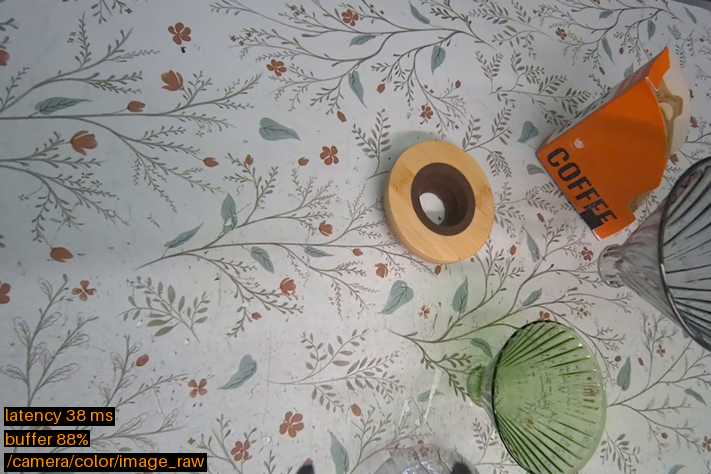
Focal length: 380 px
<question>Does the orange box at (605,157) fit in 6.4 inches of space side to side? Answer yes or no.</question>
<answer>yes</answer>
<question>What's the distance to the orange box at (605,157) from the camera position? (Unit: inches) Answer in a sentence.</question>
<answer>In camera coordinates, the orange box at (605,157) has a depth of 13.6 inches.</answer>
